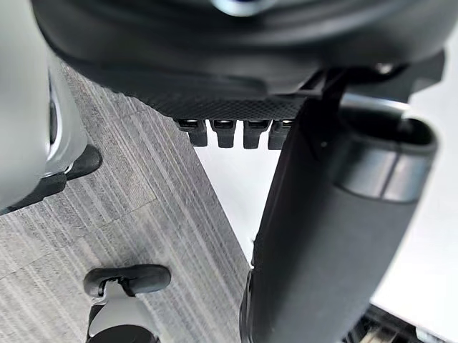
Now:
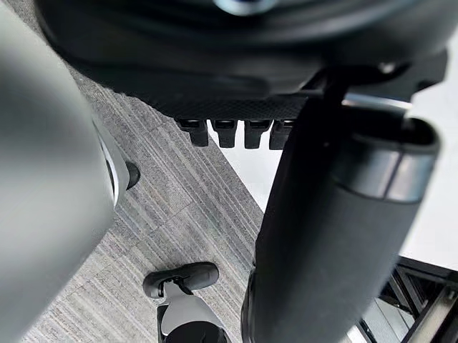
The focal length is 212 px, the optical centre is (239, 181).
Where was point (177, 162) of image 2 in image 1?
[145, 155]
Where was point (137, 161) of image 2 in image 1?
[101, 146]
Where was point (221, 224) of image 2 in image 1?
[183, 227]
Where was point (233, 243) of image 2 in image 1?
[192, 248]
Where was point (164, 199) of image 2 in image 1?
[124, 192]
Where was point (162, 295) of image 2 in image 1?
[102, 294]
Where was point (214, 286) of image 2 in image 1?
[163, 291]
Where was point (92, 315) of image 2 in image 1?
[20, 305]
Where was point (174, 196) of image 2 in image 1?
[136, 191]
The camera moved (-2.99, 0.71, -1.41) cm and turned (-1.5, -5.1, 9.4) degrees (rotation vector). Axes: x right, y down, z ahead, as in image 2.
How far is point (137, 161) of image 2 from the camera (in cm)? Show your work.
Same point in image 1: (101, 146)
Lens distortion: small
Without the rotation = (101, 146) rotated by (1.5, 5.1, -9.4) degrees = (122, 163)
Shift in x = 122 - 137 = -15 px
Pixels from centre = 122 - 239 = -117 px
Depth = (focal length * move right - pixels from centre * move ahead) / shift = (212 * (-2.99) - (-117) * (-1.41)) / (-15) = (-633.88 - 164.97) / (-15) = -798.85 / (-15) = 53.3 cm
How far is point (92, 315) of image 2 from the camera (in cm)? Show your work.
Same point in image 1: (20, 305)
Lens distortion: too large to triangulate
Depth by eye: about 51.0 cm
